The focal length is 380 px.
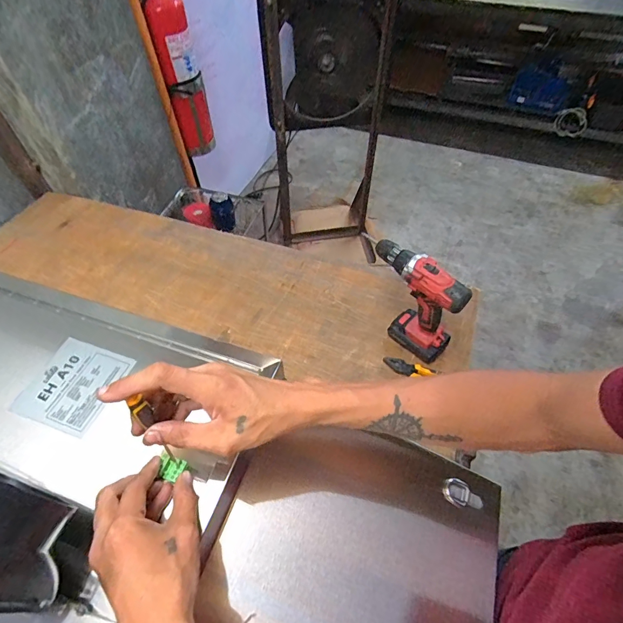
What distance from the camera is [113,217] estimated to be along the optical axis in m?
1.069

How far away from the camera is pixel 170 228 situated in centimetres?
102.7

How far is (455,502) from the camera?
511 millimetres

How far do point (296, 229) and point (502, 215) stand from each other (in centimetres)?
123.0

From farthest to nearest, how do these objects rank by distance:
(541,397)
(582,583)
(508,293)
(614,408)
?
1. (508,293)
2. (582,583)
3. (541,397)
4. (614,408)

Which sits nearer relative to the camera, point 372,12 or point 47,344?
point 47,344

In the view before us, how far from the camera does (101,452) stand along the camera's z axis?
54.4 centimetres

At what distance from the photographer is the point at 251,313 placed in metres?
0.847

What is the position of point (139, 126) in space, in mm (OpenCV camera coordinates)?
(-576, -617, 1280)

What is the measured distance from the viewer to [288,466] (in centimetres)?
57.6

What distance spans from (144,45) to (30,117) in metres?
0.480

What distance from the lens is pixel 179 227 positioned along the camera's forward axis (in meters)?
1.027

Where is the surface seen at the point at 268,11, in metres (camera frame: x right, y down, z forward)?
(-0.150, -1.040, 1.328)

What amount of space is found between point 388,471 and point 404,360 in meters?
0.221

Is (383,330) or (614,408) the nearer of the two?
(614,408)

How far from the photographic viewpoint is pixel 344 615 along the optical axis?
409 mm

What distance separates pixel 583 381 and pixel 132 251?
3.198 ft

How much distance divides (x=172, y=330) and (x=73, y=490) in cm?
26.7

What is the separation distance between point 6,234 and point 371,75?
4.767 feet

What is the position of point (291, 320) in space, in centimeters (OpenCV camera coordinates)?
(-4.3, 1.9, 83.6)

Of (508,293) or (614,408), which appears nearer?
(614,408)

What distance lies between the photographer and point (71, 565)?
381mm

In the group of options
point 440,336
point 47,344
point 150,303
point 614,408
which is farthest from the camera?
point 150,303
